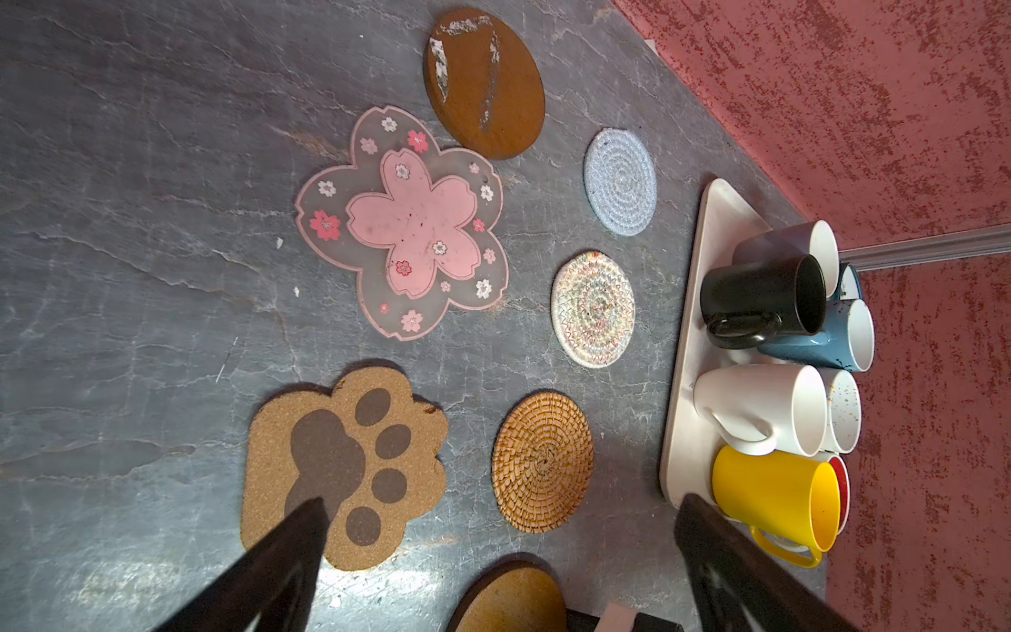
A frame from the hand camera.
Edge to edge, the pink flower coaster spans 0.137 metres.
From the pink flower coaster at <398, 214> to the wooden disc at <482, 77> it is 0.130 metres.
